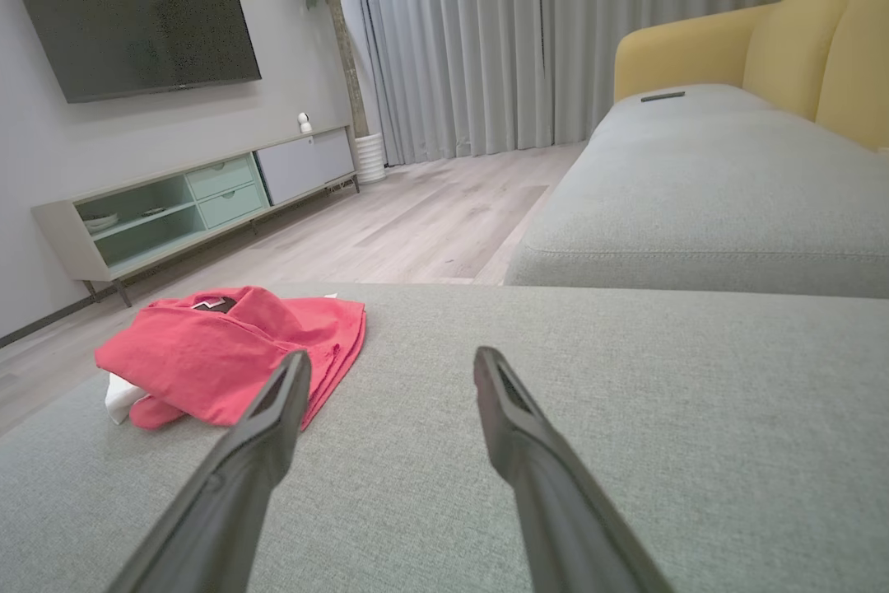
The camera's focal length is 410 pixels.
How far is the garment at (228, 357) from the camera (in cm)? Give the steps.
Physical size ≈ 19.9 cm
Edges: (95, 357), (355, 357)
Apparent size = 355 - 95 = 260 px
Distance from the camera = focal length * physical size / apparent size = 410 * 19.9 / 260 = 31.4 cm
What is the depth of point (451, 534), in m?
0.188
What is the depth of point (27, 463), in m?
0.329
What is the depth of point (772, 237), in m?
0.457
